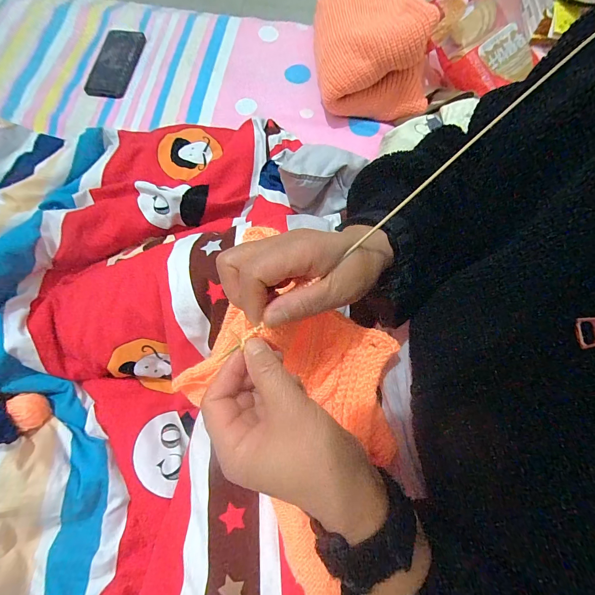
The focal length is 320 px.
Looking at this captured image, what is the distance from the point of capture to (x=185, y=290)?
0.37 meters

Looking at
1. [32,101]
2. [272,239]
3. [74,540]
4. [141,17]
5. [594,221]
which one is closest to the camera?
[272,239]

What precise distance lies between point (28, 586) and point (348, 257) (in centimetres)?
55.6

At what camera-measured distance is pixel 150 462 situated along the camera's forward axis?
41.6 cm

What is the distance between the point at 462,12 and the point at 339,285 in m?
0.64

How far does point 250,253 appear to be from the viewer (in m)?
0.21

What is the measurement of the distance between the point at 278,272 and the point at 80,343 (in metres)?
0.39

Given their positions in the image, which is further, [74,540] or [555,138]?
[74,540]

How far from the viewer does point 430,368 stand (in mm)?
298

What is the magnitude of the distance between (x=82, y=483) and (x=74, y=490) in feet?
0.04

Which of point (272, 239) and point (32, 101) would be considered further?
point (32, 101)

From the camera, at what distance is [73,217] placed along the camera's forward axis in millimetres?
481

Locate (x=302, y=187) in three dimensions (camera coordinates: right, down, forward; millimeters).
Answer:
(6, -139, 403)

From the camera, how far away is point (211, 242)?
15.03 inches

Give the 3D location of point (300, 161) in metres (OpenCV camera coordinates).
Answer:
(0.003, -0.173, 0.407)

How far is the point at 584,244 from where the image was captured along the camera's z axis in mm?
258

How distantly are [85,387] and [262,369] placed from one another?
1.349 ft

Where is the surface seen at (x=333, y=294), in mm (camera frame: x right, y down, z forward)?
(24, -2, 211)

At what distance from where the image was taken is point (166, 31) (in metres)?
0.64

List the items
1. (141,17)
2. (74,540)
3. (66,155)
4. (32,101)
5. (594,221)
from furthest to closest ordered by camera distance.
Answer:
(141,17)
(32,101)
(66,155)
(74,540)
(594,221)

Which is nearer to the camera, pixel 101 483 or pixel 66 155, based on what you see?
pixel 101 483

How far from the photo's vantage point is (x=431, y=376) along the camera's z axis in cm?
29.6

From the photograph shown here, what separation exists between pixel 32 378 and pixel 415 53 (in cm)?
74.1
